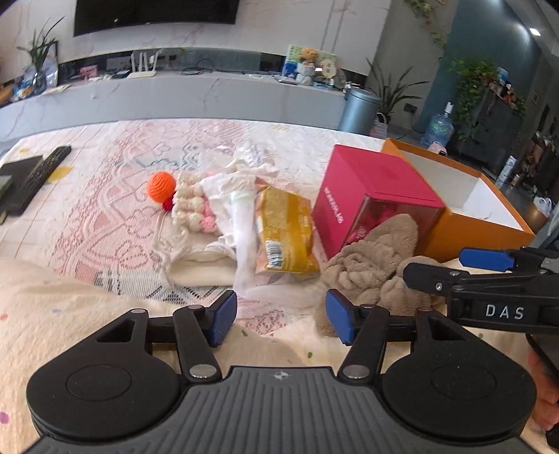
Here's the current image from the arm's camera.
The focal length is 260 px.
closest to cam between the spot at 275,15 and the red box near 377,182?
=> The red box near 377,182
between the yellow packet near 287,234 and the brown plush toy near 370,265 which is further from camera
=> The yellow packet
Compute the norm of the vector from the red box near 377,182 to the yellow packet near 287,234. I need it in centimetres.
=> 11.5 centimetres
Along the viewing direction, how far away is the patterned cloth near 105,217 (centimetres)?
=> 30.0 centimetres
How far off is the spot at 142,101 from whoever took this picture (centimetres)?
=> 138.9 centimetres
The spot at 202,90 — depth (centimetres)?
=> 146.9 centimetres
